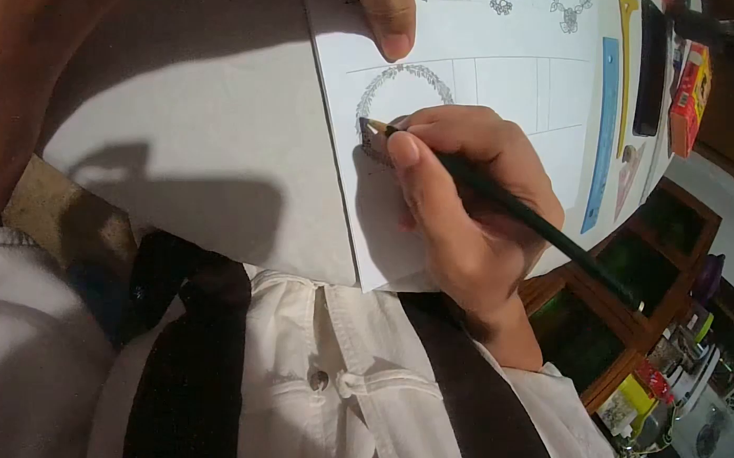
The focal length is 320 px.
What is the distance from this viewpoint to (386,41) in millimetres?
135

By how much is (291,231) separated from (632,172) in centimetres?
40.0

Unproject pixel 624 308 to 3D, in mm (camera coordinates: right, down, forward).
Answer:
(693, 199, 637)

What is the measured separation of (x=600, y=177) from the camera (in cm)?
26.8

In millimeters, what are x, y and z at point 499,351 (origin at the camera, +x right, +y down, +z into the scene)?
(124, 110, 263)

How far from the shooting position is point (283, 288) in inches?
9.68

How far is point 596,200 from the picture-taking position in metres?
0.285

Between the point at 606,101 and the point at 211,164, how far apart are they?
31.7 cm

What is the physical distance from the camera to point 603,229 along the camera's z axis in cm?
32.8

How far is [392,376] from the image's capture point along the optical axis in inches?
7.10

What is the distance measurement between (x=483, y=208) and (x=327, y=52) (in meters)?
0.100

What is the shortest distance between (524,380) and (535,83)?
240mm

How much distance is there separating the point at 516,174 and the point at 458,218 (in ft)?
0.109

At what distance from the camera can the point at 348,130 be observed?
6.13 inches

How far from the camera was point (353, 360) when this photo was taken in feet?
0.643

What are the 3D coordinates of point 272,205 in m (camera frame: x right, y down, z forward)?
(-0.048, -0.012, 0.162)

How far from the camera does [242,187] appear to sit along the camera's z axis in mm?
151
